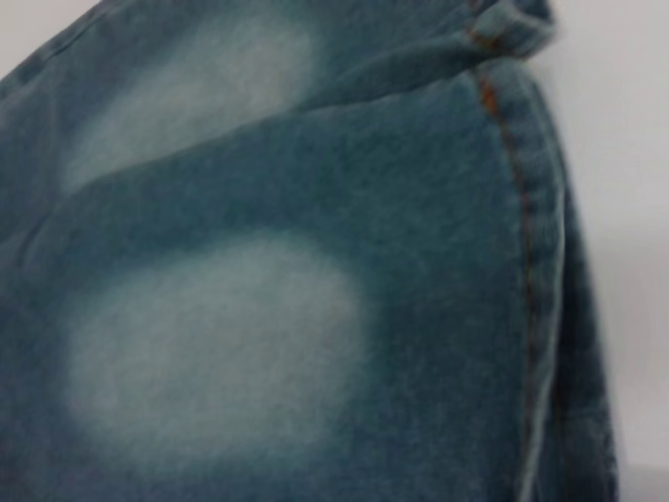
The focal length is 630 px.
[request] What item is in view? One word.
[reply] Jeans
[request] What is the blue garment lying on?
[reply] A white surface
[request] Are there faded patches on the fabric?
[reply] Yes, the blue fabric has pale faded patches.
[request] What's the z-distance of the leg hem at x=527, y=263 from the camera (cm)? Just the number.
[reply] 20.9
